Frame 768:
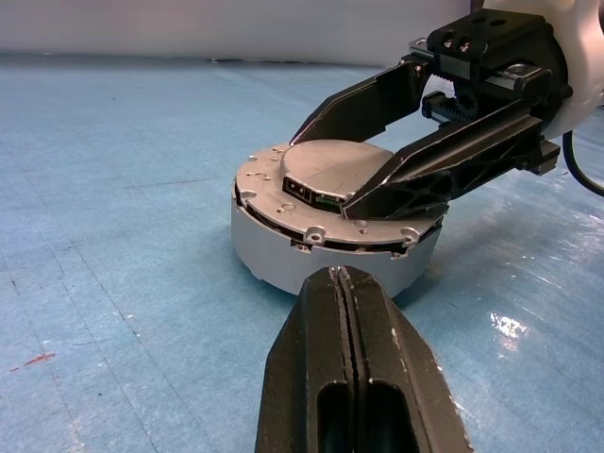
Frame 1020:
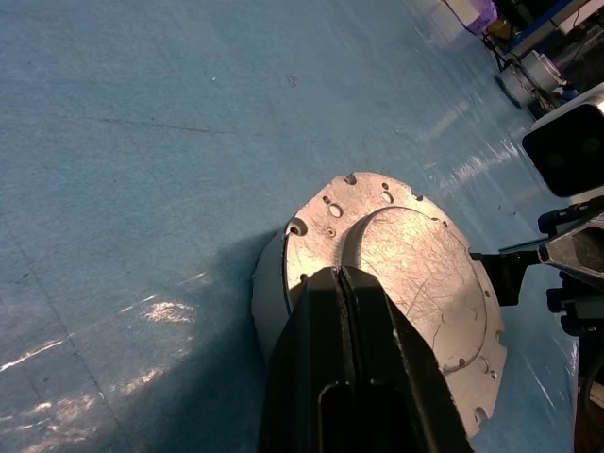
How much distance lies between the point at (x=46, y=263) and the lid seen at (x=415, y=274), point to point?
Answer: About 4.4 inches.
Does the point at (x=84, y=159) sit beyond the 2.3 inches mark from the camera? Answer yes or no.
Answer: Yes.
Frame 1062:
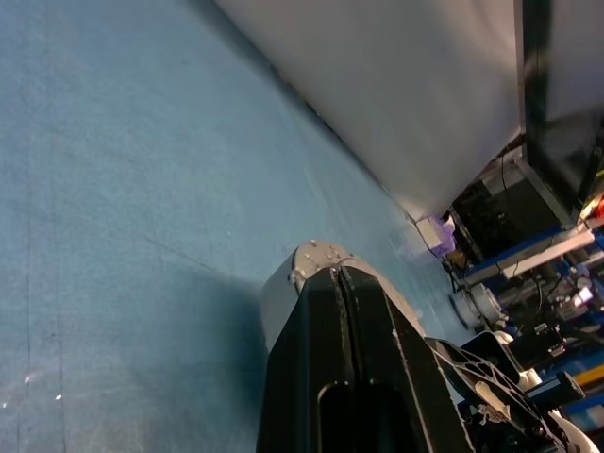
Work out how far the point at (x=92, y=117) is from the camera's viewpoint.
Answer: About 7.0 inches.
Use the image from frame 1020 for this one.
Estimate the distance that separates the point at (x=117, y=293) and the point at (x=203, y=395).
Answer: About 1.6 inches.
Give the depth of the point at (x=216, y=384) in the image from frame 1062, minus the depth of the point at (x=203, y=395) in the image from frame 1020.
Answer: 1.9 inches.
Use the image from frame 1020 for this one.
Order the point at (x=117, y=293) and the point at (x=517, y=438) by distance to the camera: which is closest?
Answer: The point at (x=117, y=293).
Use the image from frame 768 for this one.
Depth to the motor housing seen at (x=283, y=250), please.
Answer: About 5.2 inches.
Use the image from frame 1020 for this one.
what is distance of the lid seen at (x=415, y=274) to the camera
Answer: About 4.9 inches.
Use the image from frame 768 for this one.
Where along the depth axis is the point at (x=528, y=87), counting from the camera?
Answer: About 5.0 inches.
